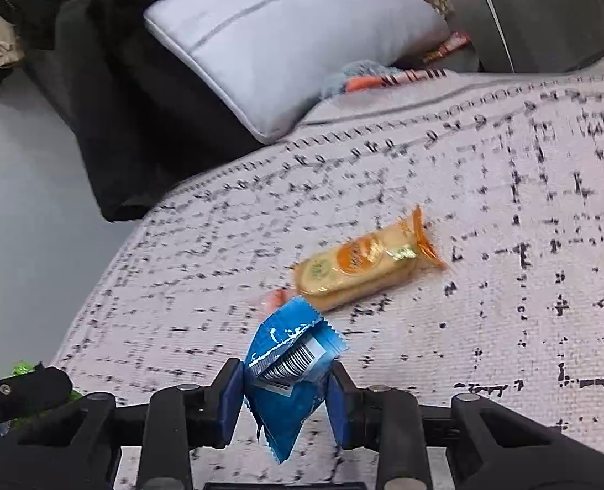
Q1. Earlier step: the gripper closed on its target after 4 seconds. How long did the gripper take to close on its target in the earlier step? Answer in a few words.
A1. 4 seconds

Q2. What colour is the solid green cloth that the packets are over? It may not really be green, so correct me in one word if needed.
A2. White

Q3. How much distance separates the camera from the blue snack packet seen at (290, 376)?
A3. about 12.7cm

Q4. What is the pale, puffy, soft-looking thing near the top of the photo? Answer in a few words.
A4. A pillow or cushion

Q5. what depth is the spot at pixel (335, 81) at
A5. about 43.6cm

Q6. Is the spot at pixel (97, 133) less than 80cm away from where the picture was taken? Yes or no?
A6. yes

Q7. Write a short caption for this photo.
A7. Robot gripper at work above patterned fabric

